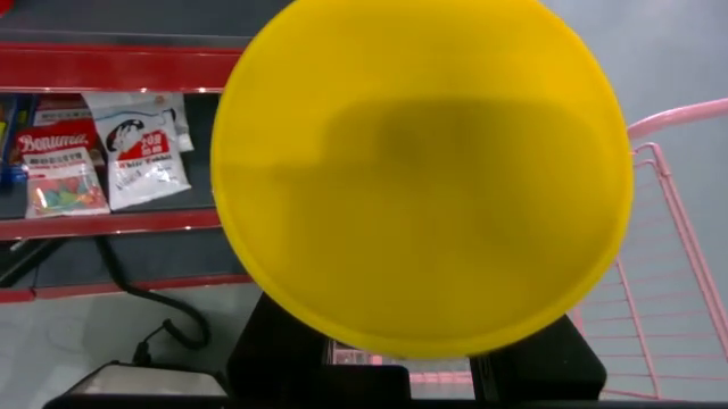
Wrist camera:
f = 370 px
Prompt: What depth would a depth sensor at the camera report for the spot at pixel (198,260)?
Response: 1.057 m

Prompt: Please determine whether the spot at pixel (158,228) is closer to the camera than the spot at pixel (191,301).
Response: yes

Prompt: Which is further off, the spot at pixel (236,17) or the spot at pixel (176,361)?
Response: the spot at pixel (176,361)

Prompt: So how far away from us is the spot at pixel (692,195) in this picture?
Response: 1.493 m

Prompt: Depth estimate for the spot at pixel (19,231), please.
Response: 0.659 m

Prompt: The spot at pixel (19,231) is how far from the spot at pixel (692,195)?
Response: 2.091 m

